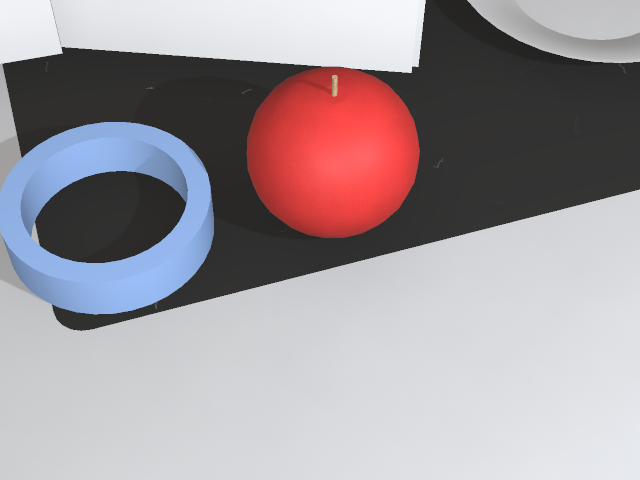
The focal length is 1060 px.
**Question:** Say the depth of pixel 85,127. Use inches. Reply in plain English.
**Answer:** From the look of it, pixel 85,127 is 20.3 in from the camera.

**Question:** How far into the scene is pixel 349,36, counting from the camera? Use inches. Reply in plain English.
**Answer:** Seen from the camera, pixel 349,36 lies at a depth of 22.1 in.

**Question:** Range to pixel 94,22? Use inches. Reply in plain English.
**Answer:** The estimated depth of pixel 94,22 from the camera is 22.5 in.

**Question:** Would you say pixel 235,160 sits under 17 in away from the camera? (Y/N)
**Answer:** N

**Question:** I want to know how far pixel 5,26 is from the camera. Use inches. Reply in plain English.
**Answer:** The z-distance from the camera to pixel 5,26 is 21.9 in.

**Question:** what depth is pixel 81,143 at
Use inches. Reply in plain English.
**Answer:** The depth of pixel 81,143 is 20.1 in.

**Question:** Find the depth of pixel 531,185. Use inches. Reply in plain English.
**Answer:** The range from the camera to pixel 531,185 is 20.7 in.

